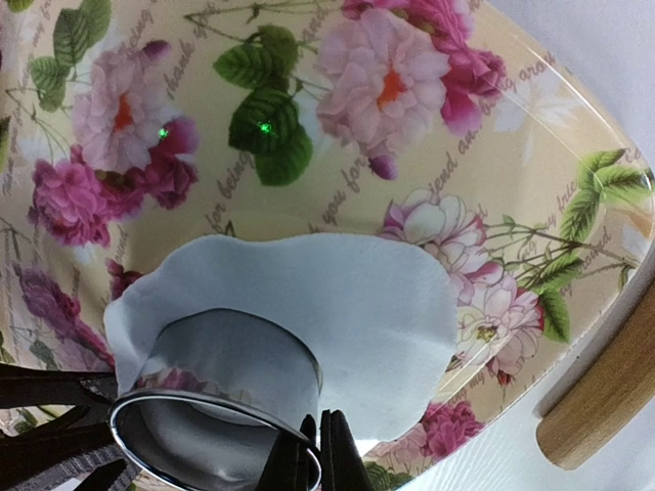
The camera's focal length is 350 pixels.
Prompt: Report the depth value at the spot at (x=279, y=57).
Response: 7.0 centimeters or so.

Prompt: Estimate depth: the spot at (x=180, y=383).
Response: The depth is 7.5 centimeters.

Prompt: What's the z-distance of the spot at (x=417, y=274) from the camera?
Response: Roughly 8.6 centimeters.

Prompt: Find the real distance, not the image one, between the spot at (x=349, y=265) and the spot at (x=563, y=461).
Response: Best guess: 12.8 centimeters.

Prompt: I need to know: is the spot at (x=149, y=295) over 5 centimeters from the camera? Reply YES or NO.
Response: YES

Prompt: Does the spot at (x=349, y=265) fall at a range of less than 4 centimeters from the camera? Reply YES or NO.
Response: NO

